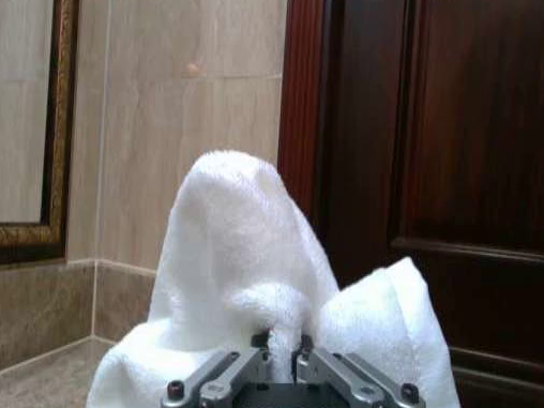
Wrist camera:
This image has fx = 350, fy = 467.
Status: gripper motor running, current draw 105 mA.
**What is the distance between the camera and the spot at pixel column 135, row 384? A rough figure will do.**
21 centimetres or so.

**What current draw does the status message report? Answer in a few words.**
105 mA

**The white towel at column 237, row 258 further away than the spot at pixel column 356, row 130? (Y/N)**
N

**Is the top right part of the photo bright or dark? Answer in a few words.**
Dark

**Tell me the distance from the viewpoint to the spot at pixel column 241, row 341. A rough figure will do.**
It's roughly 20 centimetres from the lens.

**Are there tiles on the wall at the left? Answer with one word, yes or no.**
Yes

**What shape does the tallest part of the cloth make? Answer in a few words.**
A rounded peak

